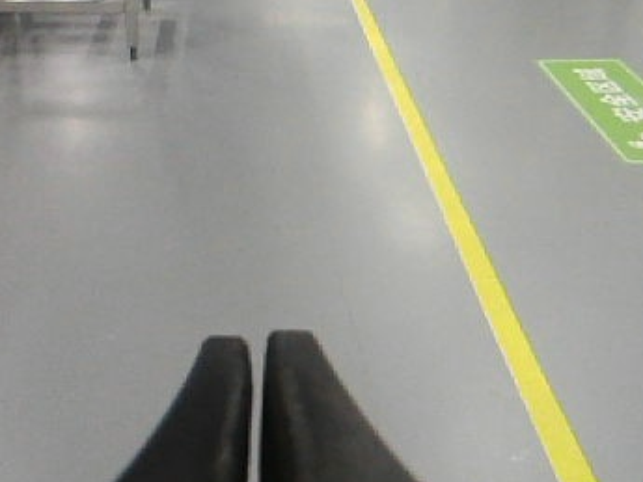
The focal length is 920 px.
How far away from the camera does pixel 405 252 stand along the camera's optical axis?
6.316 ft

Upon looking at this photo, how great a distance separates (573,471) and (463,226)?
0.723 metres

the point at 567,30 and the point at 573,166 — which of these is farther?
the point at 567,30

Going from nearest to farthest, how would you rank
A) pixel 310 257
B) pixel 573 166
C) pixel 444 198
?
pixel 310 257, pixel 444 198, pixel 573 166

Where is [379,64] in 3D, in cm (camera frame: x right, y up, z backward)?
(18.4, 56.1, -290.0)

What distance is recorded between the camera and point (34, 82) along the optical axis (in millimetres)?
2662

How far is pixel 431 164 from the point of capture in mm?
2288

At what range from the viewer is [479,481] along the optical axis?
1385 millimetres

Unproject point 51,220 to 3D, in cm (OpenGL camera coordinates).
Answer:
(-58.6, 4.3, -197.3)

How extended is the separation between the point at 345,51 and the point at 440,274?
1345 mm

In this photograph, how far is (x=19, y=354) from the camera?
1.577 metres

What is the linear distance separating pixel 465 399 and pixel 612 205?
811 millimetres

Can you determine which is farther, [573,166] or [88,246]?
[573,166]

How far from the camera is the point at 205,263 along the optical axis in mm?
1848

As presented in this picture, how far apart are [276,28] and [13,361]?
1.905 meters

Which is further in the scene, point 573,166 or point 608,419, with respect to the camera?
point 573,166

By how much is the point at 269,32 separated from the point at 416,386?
73.52 inches

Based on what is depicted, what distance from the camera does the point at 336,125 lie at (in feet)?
8.120

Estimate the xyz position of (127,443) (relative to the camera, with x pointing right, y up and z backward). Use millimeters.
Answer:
(-292, -305, -1405)

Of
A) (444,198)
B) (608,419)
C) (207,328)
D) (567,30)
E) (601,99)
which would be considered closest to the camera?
(608,419)

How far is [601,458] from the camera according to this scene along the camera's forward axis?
1439mm

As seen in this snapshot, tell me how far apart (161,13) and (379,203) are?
5.146 ft

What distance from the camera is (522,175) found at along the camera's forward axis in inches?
88.87
